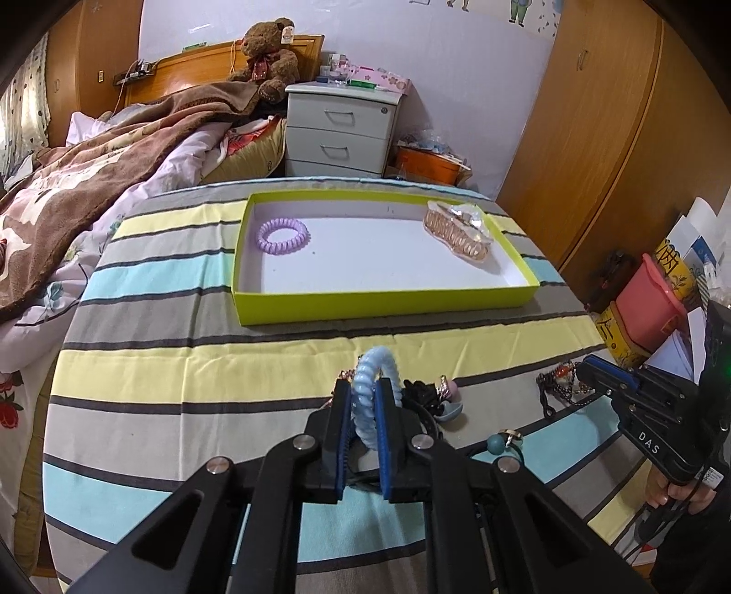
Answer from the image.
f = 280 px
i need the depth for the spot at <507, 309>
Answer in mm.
258
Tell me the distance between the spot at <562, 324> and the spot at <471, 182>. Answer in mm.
1331
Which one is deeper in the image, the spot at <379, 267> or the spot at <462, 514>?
spot at <379, 267>
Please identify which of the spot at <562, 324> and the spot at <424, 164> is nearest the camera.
spot at <562, 324>
